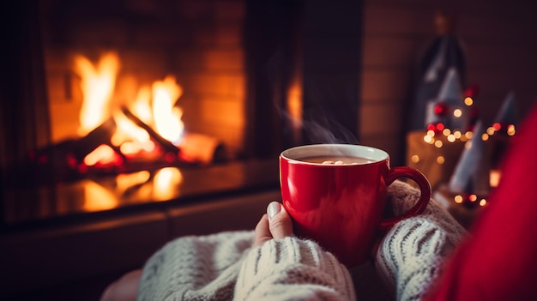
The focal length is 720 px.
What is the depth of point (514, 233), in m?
0.488
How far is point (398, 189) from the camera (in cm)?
62.1
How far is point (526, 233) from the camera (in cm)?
48.6
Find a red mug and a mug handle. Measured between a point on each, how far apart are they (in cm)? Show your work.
Red mug: pixel (343, 195), depth ≈ 58.9 cm
Mug handle: pixel (422, 196), depth ≈ 60.1 cm
Gap across the image ≈ 6.7 cm
Depth gap = 60.1 − 58.9 = 1.2 cm
Straight-line distance = √(gap across the image² + depth gap²) = √(6.7² + 1.2²) = 6.8 cm
